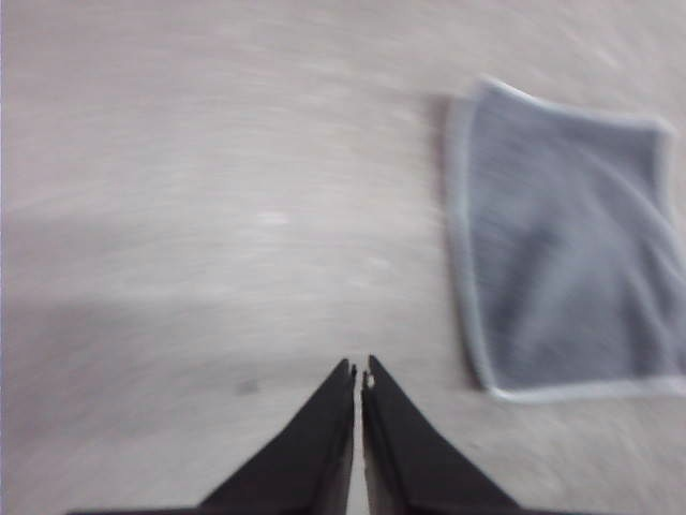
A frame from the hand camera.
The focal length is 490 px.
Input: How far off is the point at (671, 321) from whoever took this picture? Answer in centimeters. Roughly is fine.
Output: 39 centimetres.
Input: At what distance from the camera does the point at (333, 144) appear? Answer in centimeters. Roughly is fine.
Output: 36 centimetres.
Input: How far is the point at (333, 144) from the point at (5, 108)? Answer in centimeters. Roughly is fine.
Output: 20 centimetres.
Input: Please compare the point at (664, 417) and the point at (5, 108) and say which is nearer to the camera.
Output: The point at (5, 108).
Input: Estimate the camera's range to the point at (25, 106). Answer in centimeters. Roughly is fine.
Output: 29 centimetres.
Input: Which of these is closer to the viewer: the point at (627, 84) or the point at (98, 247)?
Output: The point at (98, 247).
